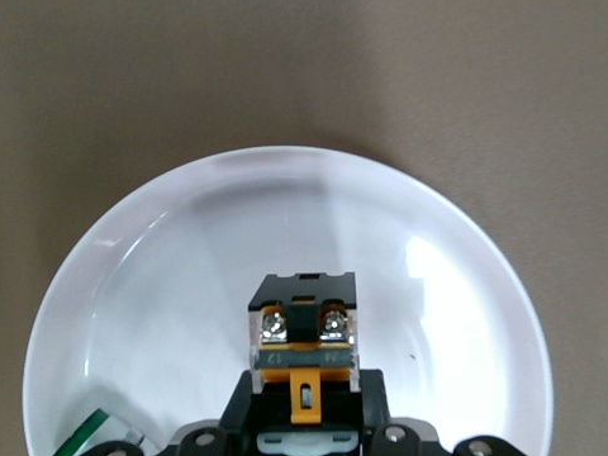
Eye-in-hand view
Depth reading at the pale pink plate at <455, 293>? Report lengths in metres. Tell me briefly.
Looks like 0.175m.
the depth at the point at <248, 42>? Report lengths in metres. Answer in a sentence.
The point at <248, 42> sits about 0.178m away.
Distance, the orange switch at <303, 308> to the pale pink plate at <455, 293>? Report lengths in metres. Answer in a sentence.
The distance is about 0.072m.
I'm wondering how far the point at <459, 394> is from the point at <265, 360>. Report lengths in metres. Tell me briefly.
Straight line: 0.090m.
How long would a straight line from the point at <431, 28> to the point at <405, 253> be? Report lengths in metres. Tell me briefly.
Approximately 0.082m.
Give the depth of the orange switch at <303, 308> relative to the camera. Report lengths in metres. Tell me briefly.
Roughly 0.128m from the viewpoint.
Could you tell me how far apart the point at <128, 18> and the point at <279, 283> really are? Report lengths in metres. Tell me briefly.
0.114m
